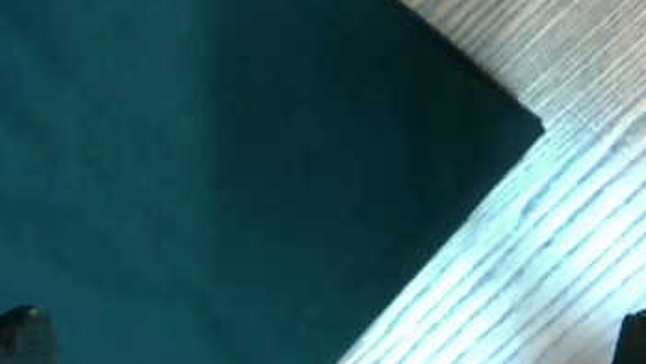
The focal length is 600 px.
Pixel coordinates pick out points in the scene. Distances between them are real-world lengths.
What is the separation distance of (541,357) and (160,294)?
0.581 ft

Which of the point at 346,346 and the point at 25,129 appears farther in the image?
the point at 346,346

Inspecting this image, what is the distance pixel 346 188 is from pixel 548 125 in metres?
0.087

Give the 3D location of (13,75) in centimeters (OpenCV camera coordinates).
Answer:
(-12.0, -4.2, 23.2)

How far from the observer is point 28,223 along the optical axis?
0.257 meters

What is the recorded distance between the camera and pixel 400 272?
26.9 cm

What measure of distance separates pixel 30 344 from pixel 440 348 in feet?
0.731

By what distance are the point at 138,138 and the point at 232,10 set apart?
0.213 ft

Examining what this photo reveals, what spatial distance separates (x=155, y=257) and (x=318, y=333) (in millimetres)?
80

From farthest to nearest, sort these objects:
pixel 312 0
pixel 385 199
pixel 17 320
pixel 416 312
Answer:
pixel 416 312 → pixel 385 199 → pixel 312 0 → pixel 17 320

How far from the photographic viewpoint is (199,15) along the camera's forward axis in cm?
22.4

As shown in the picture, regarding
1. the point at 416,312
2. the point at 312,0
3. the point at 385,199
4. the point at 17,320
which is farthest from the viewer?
the point at 416,312

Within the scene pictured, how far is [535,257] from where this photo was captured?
0.267 meters

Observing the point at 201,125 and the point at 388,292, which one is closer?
the point at 201,125

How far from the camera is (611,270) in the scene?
27.0cm

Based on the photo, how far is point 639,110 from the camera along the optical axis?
0.242 metres

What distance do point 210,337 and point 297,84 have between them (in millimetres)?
123

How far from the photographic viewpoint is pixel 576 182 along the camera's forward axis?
0.833ft

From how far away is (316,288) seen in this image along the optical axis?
0.271m

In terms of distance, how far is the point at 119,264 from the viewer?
265 millimetres

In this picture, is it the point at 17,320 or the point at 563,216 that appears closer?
the point at 17,320

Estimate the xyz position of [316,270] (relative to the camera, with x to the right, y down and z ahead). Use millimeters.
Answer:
(-3, 38, 268)

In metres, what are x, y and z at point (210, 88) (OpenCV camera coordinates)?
(-0.044, -0.037, 0.235)
